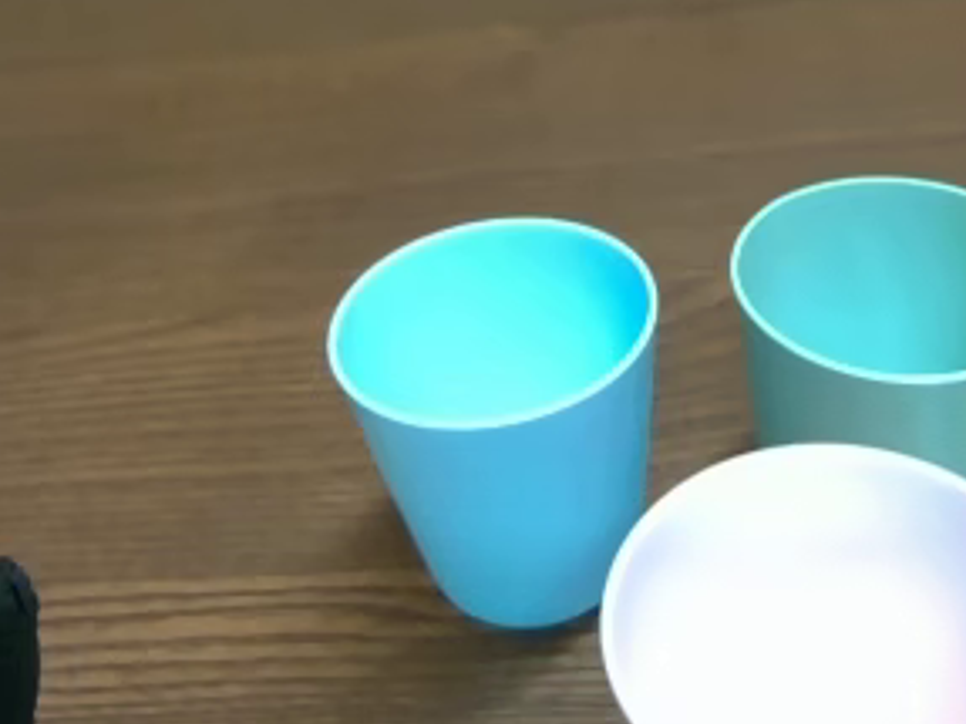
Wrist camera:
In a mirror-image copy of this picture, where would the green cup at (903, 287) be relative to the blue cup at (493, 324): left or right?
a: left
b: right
a

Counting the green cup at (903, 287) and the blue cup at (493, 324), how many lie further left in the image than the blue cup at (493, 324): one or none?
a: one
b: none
b

